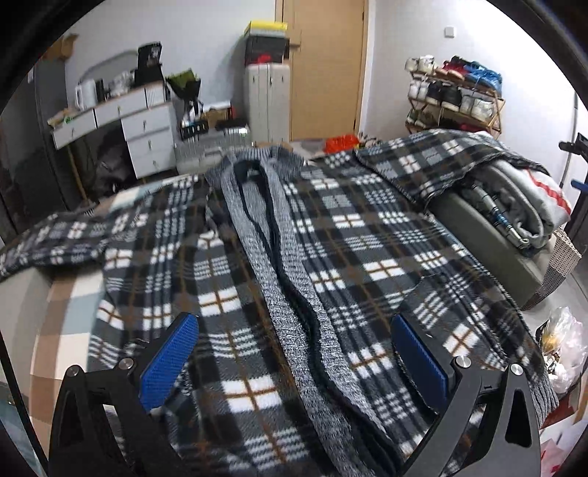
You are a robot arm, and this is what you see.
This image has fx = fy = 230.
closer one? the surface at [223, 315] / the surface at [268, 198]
The surface at [223, 315]
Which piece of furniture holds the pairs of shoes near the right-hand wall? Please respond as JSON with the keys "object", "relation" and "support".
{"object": "shoes", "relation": "on", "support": "rack"}
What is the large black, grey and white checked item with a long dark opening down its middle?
A plaid garment with a grey lining
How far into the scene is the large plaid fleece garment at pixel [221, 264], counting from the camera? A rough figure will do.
9 inches
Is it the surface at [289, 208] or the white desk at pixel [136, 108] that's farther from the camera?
The white desk at pixel [136, 108]
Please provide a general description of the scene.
The photo shows a furnished room with white walls, a wooden door and various belongings stored around its edges. A large garment is spread out across the foreground, with its sleeves extended to either side. Black gripper fingers with blue pads are visible at the lower left and lower right.
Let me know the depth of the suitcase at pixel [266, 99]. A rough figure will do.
42 inches
